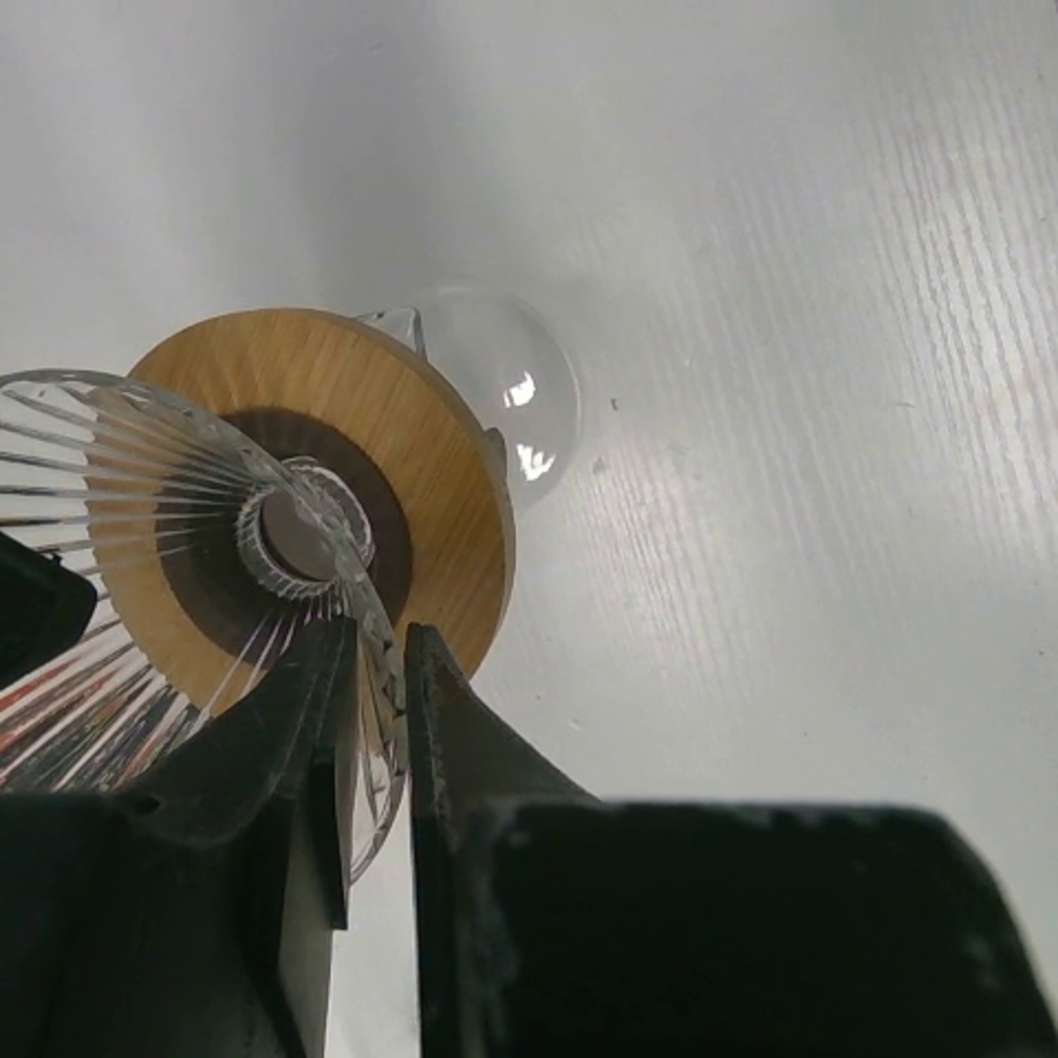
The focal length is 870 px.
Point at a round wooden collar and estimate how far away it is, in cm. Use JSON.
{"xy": [265, 369], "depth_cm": 17.2}
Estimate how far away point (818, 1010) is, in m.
0.029
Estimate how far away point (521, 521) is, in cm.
32.0
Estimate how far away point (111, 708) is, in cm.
19.5
